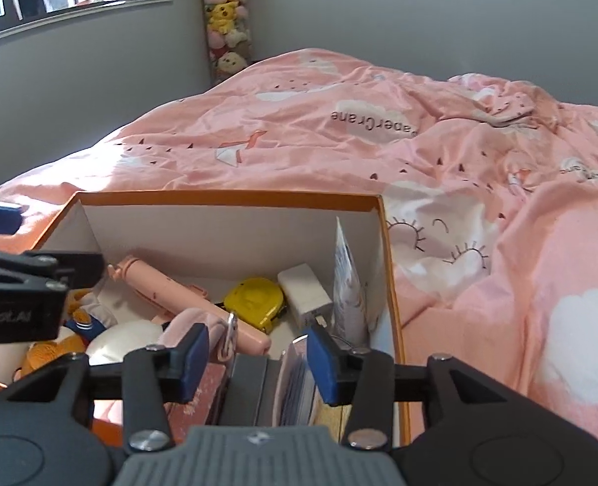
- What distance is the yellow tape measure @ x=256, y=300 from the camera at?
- Depth: 35.0 cm.
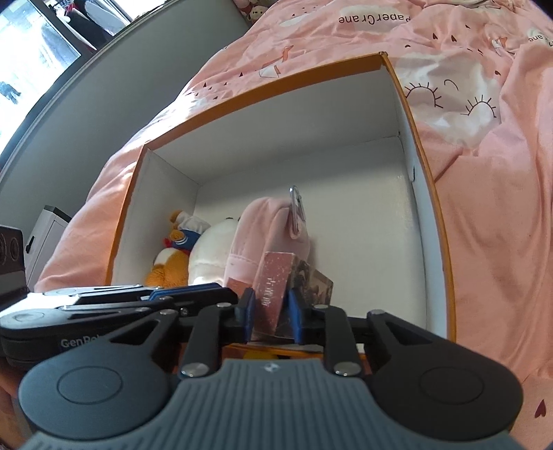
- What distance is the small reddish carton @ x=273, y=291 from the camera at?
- Depth: 13.6 cm.
